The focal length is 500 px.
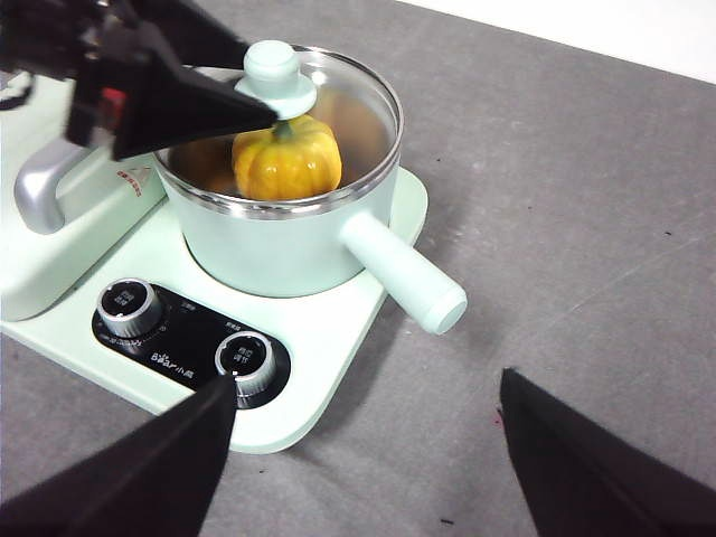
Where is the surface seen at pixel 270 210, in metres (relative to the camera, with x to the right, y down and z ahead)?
(-0.053, -0.030, 0.274)

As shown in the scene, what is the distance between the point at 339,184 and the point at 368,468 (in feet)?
0.68

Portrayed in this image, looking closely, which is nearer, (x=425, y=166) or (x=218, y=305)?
(x=218, y=305)

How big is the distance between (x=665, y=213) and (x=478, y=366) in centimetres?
26.2

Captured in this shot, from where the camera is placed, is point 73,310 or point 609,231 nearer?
point 73,310

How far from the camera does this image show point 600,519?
0.256 feet

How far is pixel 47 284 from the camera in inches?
12.45

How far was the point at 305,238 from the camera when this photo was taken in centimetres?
29.5

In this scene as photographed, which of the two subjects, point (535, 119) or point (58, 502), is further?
point (535, 119)

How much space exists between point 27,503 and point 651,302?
17.85 inches

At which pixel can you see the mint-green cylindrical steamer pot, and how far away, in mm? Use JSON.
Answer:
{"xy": [285, 241], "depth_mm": 294}

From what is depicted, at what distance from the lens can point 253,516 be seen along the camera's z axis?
31.1cm

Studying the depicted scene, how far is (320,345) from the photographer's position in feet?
1.05

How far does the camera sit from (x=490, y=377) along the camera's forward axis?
37.5 cm

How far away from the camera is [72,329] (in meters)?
0.32

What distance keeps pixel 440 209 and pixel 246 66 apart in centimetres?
24.6

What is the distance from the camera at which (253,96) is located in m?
0.29

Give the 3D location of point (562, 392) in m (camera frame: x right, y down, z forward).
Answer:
(0.143, 0.092, 0.371)
